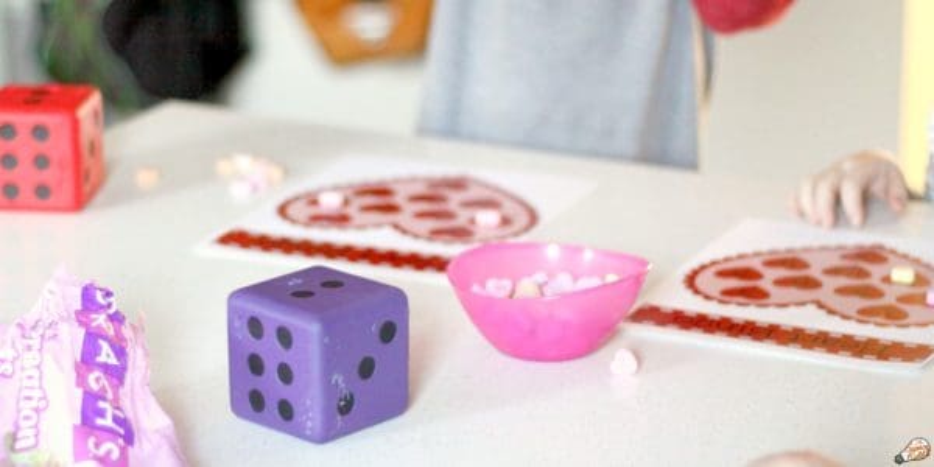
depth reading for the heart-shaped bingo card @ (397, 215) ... 1.79 m
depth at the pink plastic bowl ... 1.52 m
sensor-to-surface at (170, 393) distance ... 1.50 m
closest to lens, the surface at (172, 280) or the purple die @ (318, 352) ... the purple die @ (318, 352)
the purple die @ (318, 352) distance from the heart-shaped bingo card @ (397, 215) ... 0.39 m
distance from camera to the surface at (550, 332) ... 1.53 m
